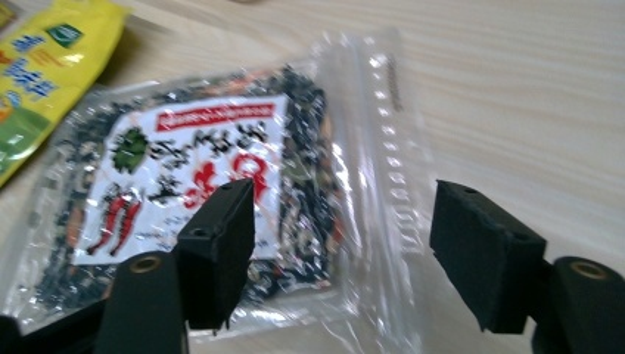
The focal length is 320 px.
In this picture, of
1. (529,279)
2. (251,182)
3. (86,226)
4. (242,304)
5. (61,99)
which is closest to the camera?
(529,279)

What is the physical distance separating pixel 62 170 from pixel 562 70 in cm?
31.7

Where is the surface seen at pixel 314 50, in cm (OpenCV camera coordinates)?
(0.2, -8.7, 22.1)

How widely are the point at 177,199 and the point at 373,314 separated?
0.387ft

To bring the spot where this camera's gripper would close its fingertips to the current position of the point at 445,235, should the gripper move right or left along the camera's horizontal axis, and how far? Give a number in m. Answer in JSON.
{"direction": "right", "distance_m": 0.029}

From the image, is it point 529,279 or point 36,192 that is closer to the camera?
point 529,279

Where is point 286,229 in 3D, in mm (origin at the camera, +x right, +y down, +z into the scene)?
(-13, 26, 159)

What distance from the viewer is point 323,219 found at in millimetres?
159

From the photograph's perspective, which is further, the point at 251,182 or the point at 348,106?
the point at 348,106

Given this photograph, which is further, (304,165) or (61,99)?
(61,99)

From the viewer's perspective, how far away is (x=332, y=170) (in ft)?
0.580

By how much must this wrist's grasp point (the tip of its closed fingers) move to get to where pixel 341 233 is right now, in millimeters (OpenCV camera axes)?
(5, 21, 45)

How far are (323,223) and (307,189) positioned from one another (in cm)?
2.0

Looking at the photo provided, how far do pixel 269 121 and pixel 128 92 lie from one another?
0.115 meters

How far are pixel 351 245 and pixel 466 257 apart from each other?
0.084m

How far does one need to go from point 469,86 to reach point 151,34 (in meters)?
0.251

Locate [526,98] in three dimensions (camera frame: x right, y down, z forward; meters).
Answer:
(0.117, -0.043, 0.173)

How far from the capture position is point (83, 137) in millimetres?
216

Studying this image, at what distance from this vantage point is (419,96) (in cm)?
18.8

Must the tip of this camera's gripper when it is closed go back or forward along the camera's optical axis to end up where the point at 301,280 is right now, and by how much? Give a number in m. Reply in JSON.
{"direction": "forward", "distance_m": 0.039}

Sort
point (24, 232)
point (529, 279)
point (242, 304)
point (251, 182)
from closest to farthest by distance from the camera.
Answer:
point (529, 279)
point (251, 182)
point (242, 304)
point (24, 232)

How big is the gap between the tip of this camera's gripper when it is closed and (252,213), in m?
0.032

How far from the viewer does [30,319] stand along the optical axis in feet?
0.601

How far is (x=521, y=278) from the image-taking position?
6.7cm

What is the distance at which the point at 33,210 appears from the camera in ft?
0.713

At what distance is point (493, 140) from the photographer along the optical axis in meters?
0.168

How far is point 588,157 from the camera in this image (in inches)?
6.06
